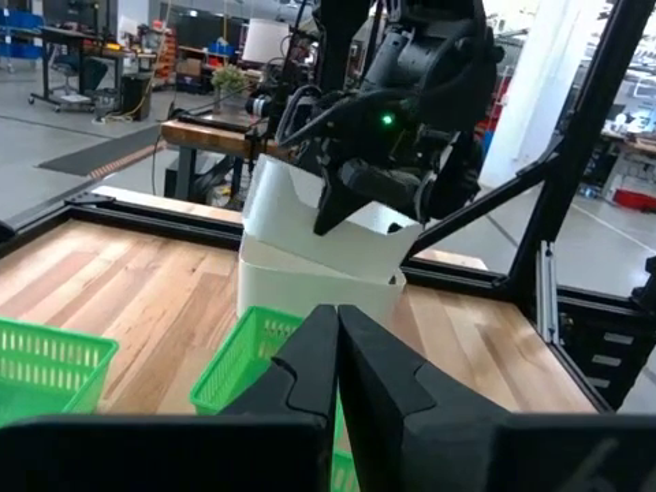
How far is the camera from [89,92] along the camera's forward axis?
511.8cm

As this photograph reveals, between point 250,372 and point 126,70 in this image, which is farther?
point 126,70

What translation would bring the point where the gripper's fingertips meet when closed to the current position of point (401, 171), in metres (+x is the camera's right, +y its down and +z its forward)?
(0.059, -0.085, 0.281)

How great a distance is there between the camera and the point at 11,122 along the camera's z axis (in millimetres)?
4506

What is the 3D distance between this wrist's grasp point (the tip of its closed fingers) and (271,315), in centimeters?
36.1

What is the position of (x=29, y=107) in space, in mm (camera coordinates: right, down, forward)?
(-3570, -1659, 5053)

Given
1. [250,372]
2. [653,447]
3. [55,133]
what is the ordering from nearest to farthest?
[653,447] → [250,372] → [55,133]

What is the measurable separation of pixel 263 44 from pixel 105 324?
2.010 m

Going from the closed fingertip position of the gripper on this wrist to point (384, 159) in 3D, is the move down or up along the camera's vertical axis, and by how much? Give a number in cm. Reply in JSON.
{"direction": "up", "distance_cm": 9.5}

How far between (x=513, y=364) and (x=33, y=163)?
4.057 meters

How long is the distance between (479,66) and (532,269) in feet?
1.474

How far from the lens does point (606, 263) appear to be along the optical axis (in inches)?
135.40

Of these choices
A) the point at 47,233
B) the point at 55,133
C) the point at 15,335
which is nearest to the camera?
the point at 15,335

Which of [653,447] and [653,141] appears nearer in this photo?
[653,447]

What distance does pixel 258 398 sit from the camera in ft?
0.200

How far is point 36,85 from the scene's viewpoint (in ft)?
18.012

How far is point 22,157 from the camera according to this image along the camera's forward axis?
359.6 cm

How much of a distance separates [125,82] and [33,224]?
197.71 inches

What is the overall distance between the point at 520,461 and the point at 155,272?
623mm

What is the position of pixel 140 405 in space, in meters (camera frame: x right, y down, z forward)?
(-0.168, 0.142, 0.383)

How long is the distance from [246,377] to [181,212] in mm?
436

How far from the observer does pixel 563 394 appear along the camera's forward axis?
1.749ft

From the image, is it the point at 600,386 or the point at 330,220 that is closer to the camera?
the point at 330,220

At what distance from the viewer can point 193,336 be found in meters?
0.491

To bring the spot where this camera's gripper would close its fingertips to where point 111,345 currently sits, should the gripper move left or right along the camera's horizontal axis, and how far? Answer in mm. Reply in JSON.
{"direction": "left", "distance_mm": 187}

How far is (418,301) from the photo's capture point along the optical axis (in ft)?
2.266

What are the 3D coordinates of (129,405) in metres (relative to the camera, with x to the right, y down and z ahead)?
(-0.177, 0.141, 0.380)
